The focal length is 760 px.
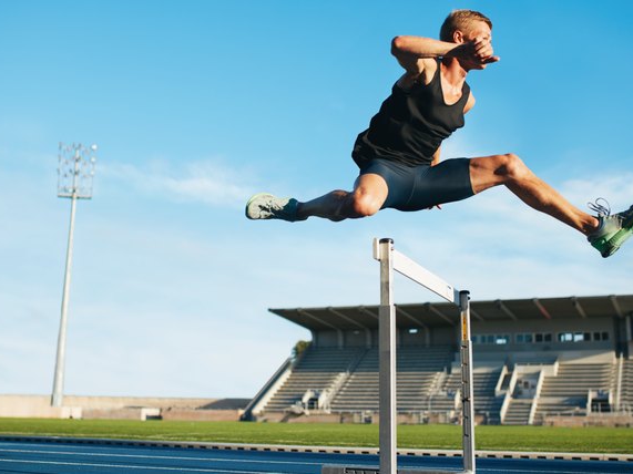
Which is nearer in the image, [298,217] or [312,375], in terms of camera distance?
[298,217]

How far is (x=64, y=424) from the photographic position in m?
25.7

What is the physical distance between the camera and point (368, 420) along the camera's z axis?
112ft

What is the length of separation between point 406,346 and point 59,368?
1955cm

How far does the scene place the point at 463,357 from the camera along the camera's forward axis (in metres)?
6.58

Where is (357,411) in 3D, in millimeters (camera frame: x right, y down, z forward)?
(2048, 8702, 37780)

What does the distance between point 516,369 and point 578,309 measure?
14.5ft

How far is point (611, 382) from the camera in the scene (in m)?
36.8

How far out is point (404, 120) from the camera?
176 inches

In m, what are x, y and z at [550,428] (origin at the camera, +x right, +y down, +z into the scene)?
(8.86, 7.24, 28.55)

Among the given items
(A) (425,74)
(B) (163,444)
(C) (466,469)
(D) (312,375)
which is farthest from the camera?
(D) (312,375)

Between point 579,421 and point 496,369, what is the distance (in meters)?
9.84

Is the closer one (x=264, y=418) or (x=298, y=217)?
(x=298, y=217)

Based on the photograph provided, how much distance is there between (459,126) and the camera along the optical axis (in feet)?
15.1

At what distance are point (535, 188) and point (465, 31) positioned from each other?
1.04 m

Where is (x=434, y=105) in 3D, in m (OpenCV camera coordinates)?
(0.68, -0.76, 4.39)

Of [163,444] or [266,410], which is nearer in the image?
[163,444]

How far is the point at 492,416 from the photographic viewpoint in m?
35.0

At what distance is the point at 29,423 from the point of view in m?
26.0

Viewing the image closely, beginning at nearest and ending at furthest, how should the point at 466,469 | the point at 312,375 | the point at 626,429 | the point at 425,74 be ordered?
the point at 425,74 < the point at 466,469 < the point at 626,429 < the point at 312,375

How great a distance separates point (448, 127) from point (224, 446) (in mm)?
11538

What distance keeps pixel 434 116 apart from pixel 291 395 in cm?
3938

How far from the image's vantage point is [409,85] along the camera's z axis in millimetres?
4350
